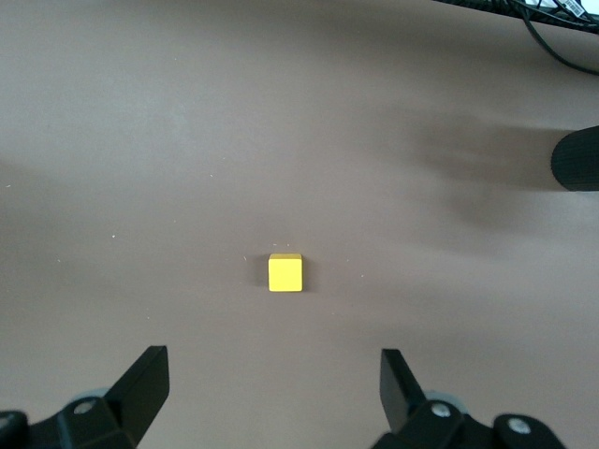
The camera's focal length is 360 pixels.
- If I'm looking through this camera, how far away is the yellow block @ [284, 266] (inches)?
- That's 21.3 in.
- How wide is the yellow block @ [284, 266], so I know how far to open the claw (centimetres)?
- My estimate is 4.9 cm.
